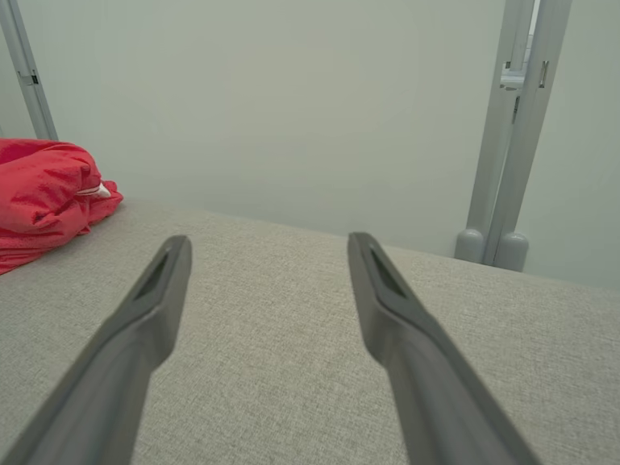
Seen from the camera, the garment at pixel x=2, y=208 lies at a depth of 329 millimetres.
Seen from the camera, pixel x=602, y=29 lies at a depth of 472 millimetres.
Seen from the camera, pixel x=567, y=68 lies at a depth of 509 millimetres.
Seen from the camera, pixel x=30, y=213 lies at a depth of 338 millimetres.
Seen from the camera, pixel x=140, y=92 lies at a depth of 716 millimetres.
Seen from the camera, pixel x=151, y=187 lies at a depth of 831 millimetres.
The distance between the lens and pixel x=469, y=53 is 522 millimetres.
